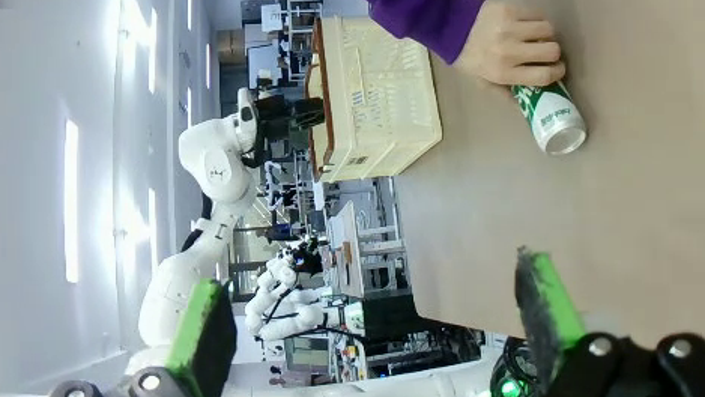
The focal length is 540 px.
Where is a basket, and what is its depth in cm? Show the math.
Pixel: (372, 77)
Edges: (324, 100), (433, 90)
Size in pixels = sqrt((433 - 324)^2 + (100 - 90)^2) = 109 px
Real size: about 20.2 cm
Distance from the camera = focal length * real size / size in pixels = 540 * 20.2 / 109 = 100.1 cm
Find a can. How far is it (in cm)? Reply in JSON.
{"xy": [558, 130], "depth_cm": 50.6}
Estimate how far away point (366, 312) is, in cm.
307.6
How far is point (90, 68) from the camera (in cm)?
378.6
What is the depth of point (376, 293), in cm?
339.8
